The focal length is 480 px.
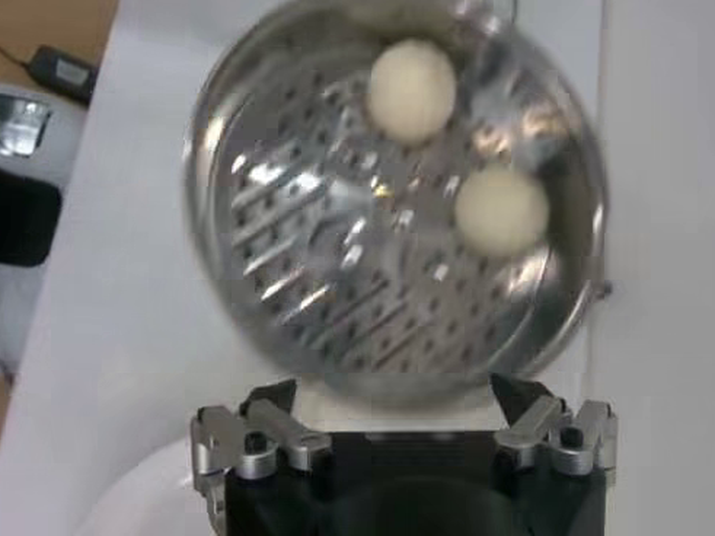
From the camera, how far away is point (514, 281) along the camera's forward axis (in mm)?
387

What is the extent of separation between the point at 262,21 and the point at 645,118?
0.55m

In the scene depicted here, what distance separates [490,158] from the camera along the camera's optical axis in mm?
402

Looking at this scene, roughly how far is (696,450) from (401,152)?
1.668ft

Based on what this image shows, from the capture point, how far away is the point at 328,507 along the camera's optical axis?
0.13 m

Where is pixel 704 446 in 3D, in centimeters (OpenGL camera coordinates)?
(41.7, -21.4, -55.2)

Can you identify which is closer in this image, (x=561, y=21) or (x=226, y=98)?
(x=226, y=98)

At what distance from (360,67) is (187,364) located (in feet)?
1.06

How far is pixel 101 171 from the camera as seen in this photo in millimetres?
500

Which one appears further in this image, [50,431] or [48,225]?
[48,225]

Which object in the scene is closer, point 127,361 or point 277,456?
point 277,456

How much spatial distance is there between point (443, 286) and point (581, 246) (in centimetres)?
10.7

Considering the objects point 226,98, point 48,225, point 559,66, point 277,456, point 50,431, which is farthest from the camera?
point 48,225

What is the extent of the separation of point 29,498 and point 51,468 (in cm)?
2.9

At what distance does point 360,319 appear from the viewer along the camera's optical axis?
37.1cm

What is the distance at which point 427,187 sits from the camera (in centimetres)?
39.3

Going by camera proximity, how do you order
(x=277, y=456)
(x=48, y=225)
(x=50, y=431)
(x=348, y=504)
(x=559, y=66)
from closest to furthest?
(x=348, y=504)
(x=277, y=456)
(x=50, y=431)
(x=559, y=66)
(x=48, y=225)

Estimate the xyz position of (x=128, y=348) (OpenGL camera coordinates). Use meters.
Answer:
(-0.222, -0.079, -0.471)

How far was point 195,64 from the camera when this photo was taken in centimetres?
54.0

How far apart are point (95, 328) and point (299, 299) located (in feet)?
0.78

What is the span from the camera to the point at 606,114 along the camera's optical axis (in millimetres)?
616

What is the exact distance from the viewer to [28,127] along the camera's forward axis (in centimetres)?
101.3

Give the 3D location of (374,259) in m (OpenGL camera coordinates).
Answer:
(0.014, 0.006, -0.378)
